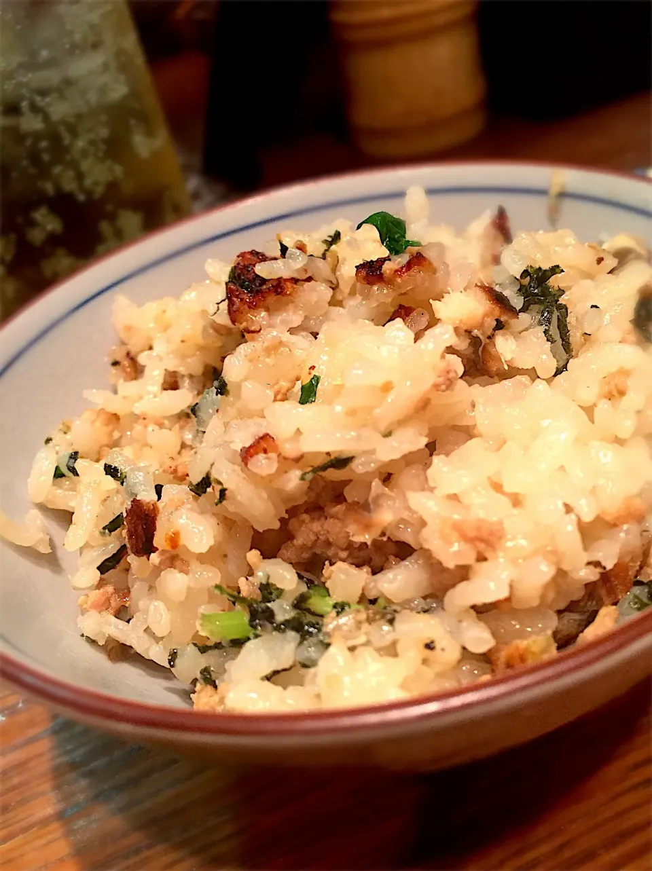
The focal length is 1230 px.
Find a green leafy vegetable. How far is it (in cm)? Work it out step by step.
Position in the image: (547, 307)
Endpoints: (532, 267), (568, 364)
Span in the image = sqrt((568 - 532)**2 + (364 - 267)**2) = 103 px
Physical span ~ 1.9 cm
Depth = focal length * physical span / span in the image = 1230 * 1.9 / 103 = 22.7 cm
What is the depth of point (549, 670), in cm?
16.7
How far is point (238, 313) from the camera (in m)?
0.220
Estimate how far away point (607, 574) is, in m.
0.194
